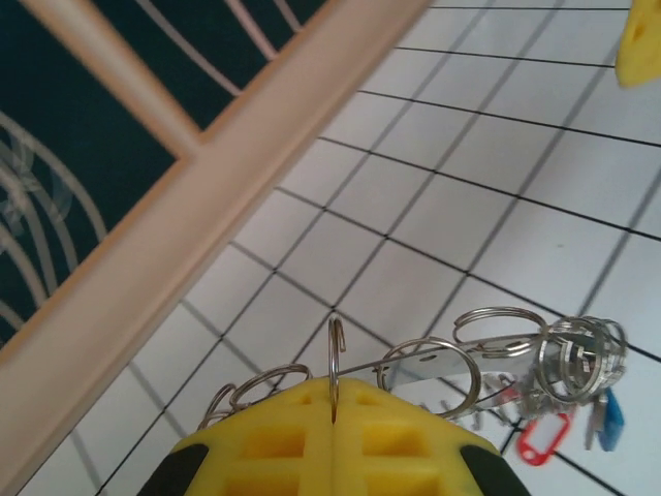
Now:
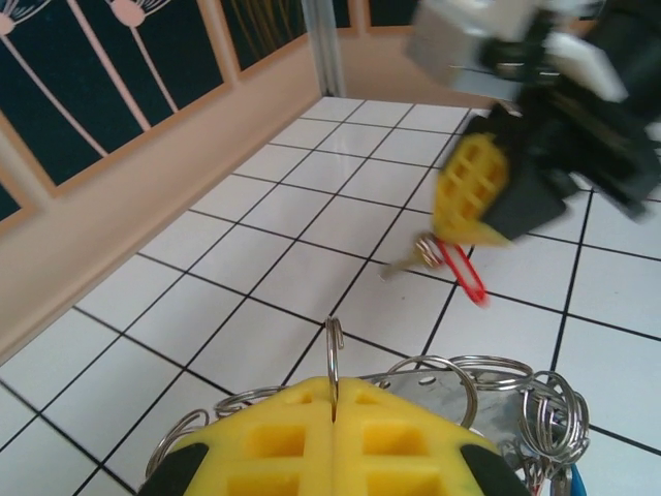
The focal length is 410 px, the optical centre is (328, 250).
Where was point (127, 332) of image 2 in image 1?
[279, 269]
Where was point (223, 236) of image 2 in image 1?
[357, 167]
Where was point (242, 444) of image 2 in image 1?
on the gripper
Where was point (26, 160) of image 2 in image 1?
[175, 114]
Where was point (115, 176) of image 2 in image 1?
[249, 113]
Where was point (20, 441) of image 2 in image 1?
[212, 359]
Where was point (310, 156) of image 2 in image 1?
[446, 61]
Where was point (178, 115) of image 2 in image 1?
[300, 34]
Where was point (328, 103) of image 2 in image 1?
out of view
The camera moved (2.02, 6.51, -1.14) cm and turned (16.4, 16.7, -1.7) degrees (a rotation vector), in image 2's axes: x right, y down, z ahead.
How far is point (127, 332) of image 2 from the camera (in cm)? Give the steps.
Same point in image 1: (279, 269)
Lens distortion: small
Without the rotation = (279, 269) rotated by (-16.4, -16.7, 1.7) degrees = (139, 396)
Shift in y = 396 − 332 = 64 px
Pixels from centre = 396 − 250 = 146 px
Depth = (focal length × move down − pixels from centre × move ahead) ÷ shift = (410 × 6.51 − 146 × (-1.14)) ÷ 64 = (2669.1 − (-166.44)) ÷ 64 = 2835.54 ÷ 64 = 44.3 cm
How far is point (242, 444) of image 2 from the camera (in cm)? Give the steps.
Same point in image 1: it moves with the camera, so can't triangulate
Estimated depth ≈ 6.6 cm
